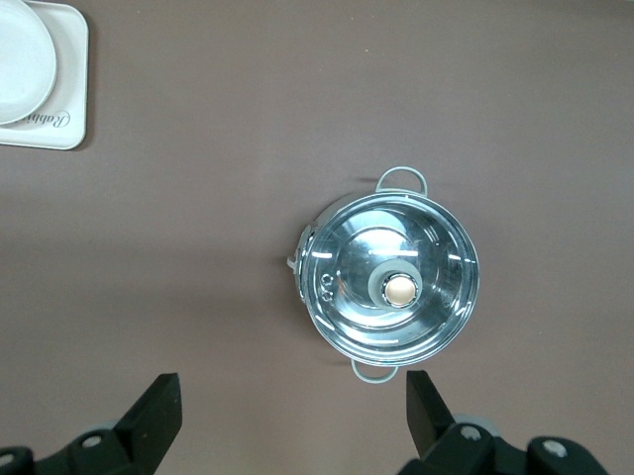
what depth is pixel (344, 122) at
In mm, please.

That's 626 millimetres.

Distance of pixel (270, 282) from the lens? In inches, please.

Estimated at 25.5 inches.

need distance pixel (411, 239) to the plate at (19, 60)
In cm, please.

Just about 68.1 centimetres.

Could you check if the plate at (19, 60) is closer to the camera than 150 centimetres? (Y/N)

Y

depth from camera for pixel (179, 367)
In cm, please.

I'd say 65.5 centimetres.

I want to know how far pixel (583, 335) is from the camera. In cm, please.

It's roughly 67.3 centimetres from the lens.

